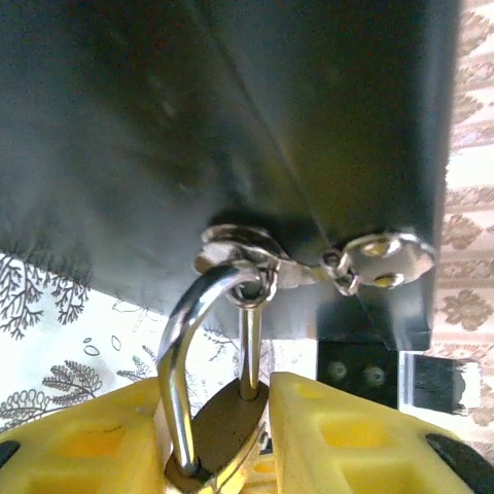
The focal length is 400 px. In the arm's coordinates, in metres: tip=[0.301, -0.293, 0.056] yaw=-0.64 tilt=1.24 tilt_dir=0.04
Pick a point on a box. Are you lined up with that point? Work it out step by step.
Box: at (138, 125)
Where the gripper would land if it went straight down: (222, 394)
Error right in the picture ≈ -0.052 m
Error up in the picture ≈ 0.041 m
Picture right, in the arm's axes = (cos(yaw), sin(yaw)) = (cos(-0.64), sin(-0.64)) = (0.802, -0.597)
Picture up, in the arm's axes = (-sin(yaw), cos(yaw)) = (0.597, 0.802)
Move = error right × picture right + error up × picture up = -0.052 × (0.802, -0.597) + 0.041 × (0.597, 0.802) = (-0.017, 0.064) m
Target = tip + move = (0.301, -0.293) + (-0.017, 0.064) = (0.284, -0.229) m
Distance to move = √((-0.017)² + 0.064²) = 0.066 m
Lined up (within 0.02 m)? 0.066 ≥ 0.02, so no
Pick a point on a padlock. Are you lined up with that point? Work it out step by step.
Padlock: at (221, 450)
Where the gripper would land if it went straight down: (222, 394)
Error right in the picture ≈ -0.010 m
Error up in the picture ≈ -0.009 m
Picture right, in the arm's axes = (cos(yaw), sin(yaw)) = (cos(-0.64), sin(-0.64)) = (0.802, -0.597)
Picture up, in the arm's axes = (-sin(yaw), cos(yaw)) = (0.597, 0.802)
Move = error right × picture right + error up × picture up = -0.010 × (0.802, -0.597) + (-0.009) × (0.597, 0.802) = (-0.013, -0.001) m
Target = tip + move = (0.301, -0.293) + (-0.013, -0.001) = (0.288, -0.294) m
Distance to move = √((-0.013)² + (-0.001)²) = 0.013 m
Lined up (within 0.02 m)? 0.013 < 0.02, so yes
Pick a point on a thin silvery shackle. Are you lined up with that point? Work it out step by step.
Thin silvery shackle: at (183, 340)
Where the gripper would land if it went straight down: (222, 394)
Error right in the picture ≈ -0.033 m
Error up in the picture ≈ 0.014 m
Picture right, in the arm's axes = (cos(yaw), sin(yaw)) = (cos(-0.64), sin(-0.64)) = (0.802, -0.597)
Picture up, in the arm's axes = (-sin(yaw), cos(yaw)) = (0.597, 0.802)
Move = error right × picture right + error up × picture up = -0.033 × (0.802, -0.597) + 0.014 × (0.597, 0.802) = (-0.018, 0.031) m
Target = tip + move = (0.301, -0.293) + (-0.018, 0.031) = (0.283, -0.262) m
Distance to move = √((-0.018)² + 0.031²) = 0.036 m
Lined up (within 0.02 m)? 0.036 ≥ 0.02, so no
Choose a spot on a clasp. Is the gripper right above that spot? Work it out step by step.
Clasp: at (293, 262)
Where the gripper would land if it went straight down: (222, 394)
Error right in the picture ≈ -0.011 m, after correcting for the viewing angle (in raw pixels, the point is right of the landing spot)
Error up in the picture ≈ 0.028 m
Picture right, in the arm's axes = (cos(yaw), sin(yaw)) = (cos(-0.64), sin(-0.64)) = (0.802, -0.597)
Picture up, in the arm's axes = (-sin(yaw), cos(yaw)) = (0.597, 0.802)
Move = error right × picture right + error up × picture up = -0.011 × (0.802, -0.597) + 0.028 × (0.597, 0.802) = (0.008, 0.029) m
Target = tip + move = (0.301, -0.293) + (0.008, 0.029) = (0.309, -0.264) m
Distance to move = √(0.008² + 0.029²) = 0.030 m
Lined up (within 0.02 m)? 0.030 ≥ 0.02, so no
